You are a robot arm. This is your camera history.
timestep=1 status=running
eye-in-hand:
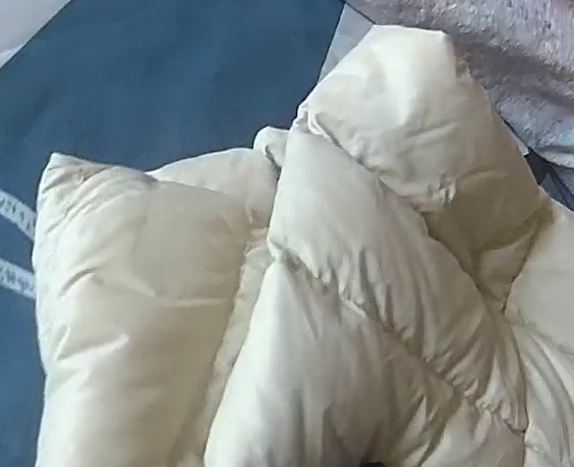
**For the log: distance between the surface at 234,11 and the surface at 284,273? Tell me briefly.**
About 0.163 meters apart.

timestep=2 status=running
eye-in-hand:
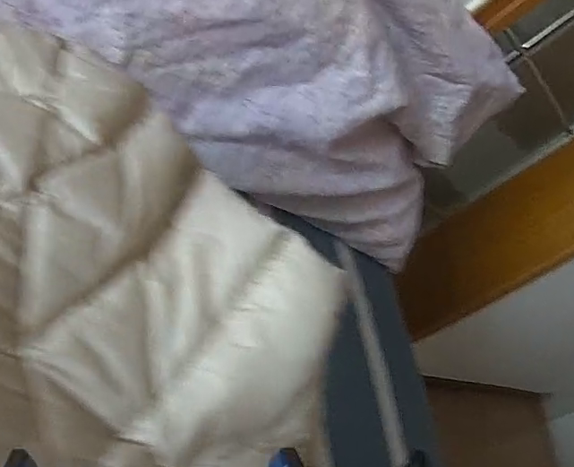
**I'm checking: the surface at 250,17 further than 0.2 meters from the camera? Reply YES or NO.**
YES

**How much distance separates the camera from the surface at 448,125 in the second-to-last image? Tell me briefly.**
Looks like 0.147 meters.

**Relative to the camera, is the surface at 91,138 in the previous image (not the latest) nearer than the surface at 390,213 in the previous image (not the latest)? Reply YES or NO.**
NO

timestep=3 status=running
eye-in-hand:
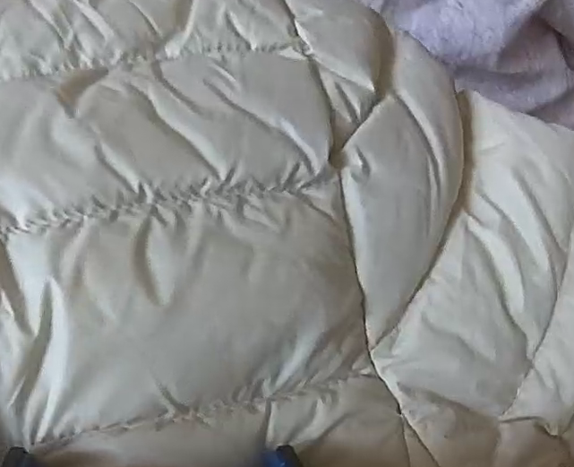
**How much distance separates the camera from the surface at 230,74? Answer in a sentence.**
It's roughly 0.126 meters from the lens.

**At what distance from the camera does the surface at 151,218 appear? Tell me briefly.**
About 0.109 meters.

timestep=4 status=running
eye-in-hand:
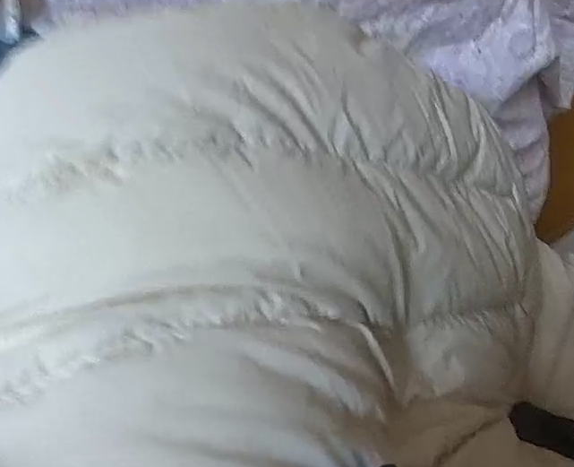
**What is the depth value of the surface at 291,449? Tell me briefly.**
Looks like 0.105 meters.

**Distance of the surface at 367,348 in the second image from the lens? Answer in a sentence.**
It's about 0.552 meters away.

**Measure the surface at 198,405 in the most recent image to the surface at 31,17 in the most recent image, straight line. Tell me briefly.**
Best guess: 0.253 meters.

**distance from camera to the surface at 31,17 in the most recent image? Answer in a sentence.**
It's roughly 0.264 meters from the lens.

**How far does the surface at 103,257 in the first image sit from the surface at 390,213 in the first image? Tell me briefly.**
Approximately 0.069 meters.

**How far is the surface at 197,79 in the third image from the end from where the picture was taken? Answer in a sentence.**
I'd estimate 0.402 meters.

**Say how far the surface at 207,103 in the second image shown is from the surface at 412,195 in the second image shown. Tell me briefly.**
Best guess: 0.281 meters.

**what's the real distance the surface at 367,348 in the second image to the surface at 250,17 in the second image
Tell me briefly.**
Best guess: 0.338 meters.

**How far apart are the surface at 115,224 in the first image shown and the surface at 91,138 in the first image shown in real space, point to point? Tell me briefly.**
Roughly 0.059 meters in a straight line.

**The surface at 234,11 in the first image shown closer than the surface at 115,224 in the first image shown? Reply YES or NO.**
NO

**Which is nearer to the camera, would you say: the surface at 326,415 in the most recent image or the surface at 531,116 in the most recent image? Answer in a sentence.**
The surface at 326,415 in the most recent image is nearer.

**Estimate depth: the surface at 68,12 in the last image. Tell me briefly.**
Roughly 0.270 meters.

